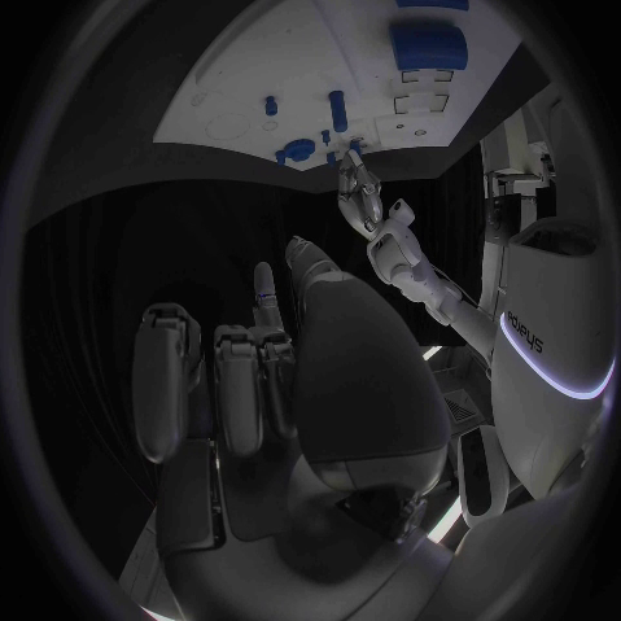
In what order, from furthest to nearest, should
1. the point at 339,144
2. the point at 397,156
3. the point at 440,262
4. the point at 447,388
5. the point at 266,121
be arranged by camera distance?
the point at 447,388, the point at 440,262, the point at 397,156, the point at 339,144, the point at 266,121

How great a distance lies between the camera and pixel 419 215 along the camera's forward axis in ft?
3.686

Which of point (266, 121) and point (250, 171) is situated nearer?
point (266, 121)

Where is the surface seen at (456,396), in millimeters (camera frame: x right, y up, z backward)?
(2229, -1043, -1986)

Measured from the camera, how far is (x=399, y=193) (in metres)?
1.062

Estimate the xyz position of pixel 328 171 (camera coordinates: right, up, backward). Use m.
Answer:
(0.061, 0.361, -0.498)

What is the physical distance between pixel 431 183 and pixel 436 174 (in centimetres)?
80.4

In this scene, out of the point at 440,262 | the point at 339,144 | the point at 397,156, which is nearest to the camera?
the point at 339,144

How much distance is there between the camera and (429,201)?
1.082m

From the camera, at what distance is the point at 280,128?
0.705ft

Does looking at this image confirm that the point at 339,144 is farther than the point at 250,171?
No

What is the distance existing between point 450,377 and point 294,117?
3243mm

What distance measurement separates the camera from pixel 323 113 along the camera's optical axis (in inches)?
7.47

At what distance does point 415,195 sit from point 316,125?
1253 mm

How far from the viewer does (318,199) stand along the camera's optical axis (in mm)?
883

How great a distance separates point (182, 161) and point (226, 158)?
87 mm

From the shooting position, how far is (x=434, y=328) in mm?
1254

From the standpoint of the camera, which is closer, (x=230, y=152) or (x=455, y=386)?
(x=230, y=152)

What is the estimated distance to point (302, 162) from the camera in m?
0.379

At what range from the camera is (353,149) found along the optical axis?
278mm

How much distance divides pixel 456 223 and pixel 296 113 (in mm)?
1544

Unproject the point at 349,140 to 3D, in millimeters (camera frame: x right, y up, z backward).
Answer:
(76, 259, -268)

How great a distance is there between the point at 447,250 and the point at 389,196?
24.56 inches
